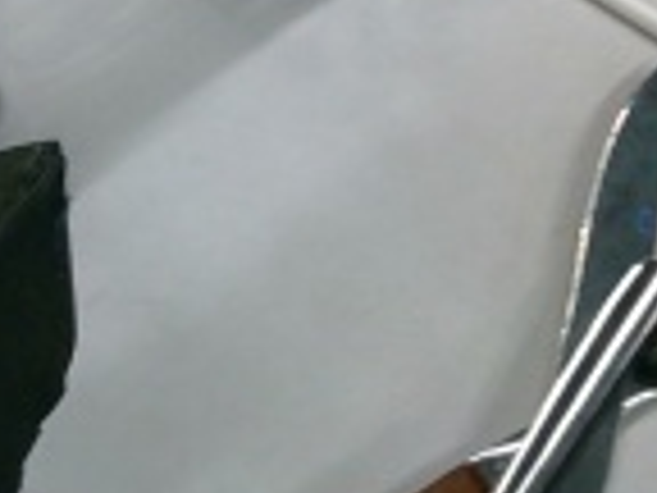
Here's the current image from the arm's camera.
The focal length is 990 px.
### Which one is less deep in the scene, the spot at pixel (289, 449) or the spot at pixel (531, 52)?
spot at pixel (289, 449)

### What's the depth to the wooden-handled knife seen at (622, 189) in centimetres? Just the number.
20.7

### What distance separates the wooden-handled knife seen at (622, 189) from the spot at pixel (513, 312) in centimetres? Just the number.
3.5

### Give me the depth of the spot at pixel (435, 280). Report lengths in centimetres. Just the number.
20.4

